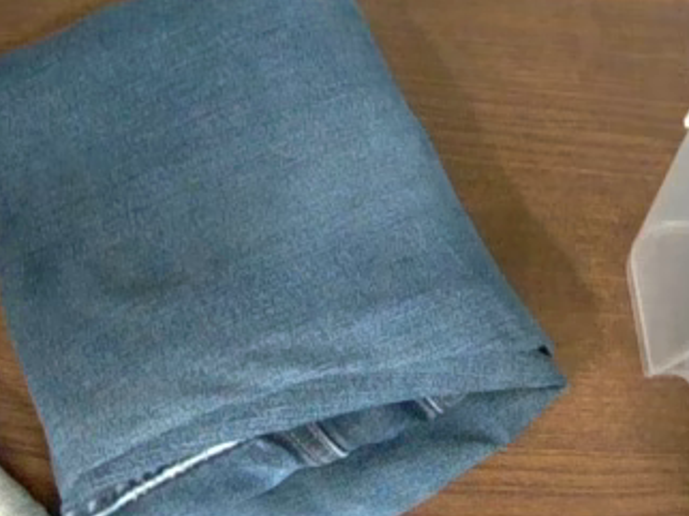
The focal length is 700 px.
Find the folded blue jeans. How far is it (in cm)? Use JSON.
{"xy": [221, 243], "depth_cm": 27.1}
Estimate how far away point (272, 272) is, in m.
0.266
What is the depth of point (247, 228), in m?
0.274
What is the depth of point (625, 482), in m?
0.294
